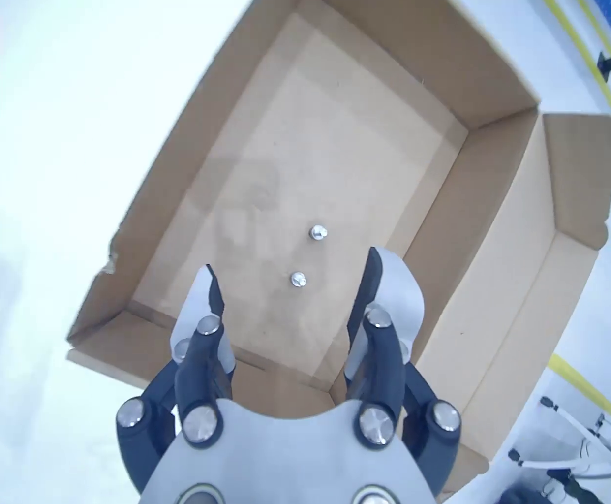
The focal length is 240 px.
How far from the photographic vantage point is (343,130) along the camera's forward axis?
0.214m

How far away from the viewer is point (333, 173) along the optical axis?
0.217m

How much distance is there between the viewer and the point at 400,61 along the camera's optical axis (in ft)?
0.707

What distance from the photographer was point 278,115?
0.196 metres

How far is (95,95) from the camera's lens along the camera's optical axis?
16.6 centimetres

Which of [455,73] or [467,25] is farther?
[455,73]

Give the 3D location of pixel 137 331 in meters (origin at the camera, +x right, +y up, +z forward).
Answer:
(-0.124, -0.059, 0.168)

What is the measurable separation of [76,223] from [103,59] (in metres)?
0.132

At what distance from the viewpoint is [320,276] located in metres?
0.227

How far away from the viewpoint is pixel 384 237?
9.49 inches

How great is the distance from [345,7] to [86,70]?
8.57 inches

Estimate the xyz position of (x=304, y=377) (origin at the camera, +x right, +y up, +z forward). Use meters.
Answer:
(-0.002, -0.125, 0.235)

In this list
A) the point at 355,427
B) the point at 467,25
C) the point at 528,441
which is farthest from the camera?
the point at 528,441

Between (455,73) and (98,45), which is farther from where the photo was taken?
(455,73)

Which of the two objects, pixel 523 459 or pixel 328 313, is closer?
pixel 328 313

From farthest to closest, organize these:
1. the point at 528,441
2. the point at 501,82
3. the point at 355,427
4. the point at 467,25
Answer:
the point at 528,441 > the point at 501,82 > the point at 467,25 > the point at 355,427

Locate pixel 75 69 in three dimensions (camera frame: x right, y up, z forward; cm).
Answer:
(-18.0, 14.3, 16.0)

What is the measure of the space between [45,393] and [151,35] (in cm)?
31.0

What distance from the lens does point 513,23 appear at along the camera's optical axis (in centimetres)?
31.7

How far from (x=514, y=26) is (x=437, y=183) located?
33.2 centimetres

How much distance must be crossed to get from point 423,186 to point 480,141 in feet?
0.236

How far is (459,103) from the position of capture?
0.747 feet

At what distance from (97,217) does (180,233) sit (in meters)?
0.065
